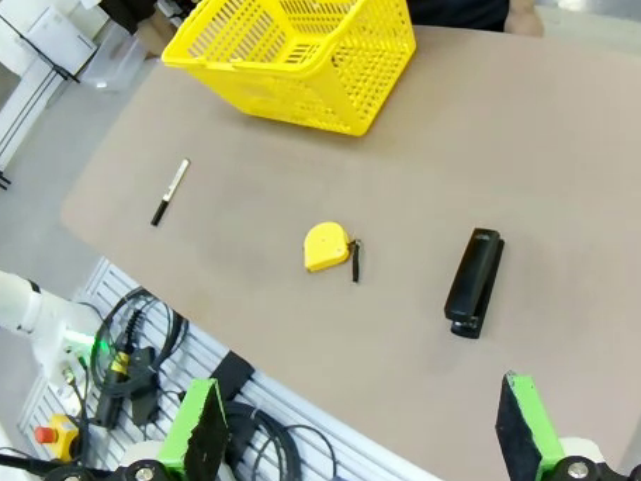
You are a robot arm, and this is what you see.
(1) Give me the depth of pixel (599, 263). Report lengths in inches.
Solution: 19.5 inches
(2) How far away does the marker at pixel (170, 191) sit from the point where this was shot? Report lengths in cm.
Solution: 89.9 centimeters
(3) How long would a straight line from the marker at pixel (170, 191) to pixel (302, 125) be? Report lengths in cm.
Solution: 28.2 centimeters
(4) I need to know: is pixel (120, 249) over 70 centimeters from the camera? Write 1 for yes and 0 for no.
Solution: 1
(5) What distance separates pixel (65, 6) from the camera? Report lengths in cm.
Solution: 365.4 centimeters
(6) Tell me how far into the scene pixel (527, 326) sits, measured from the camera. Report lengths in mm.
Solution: 507 millimeters
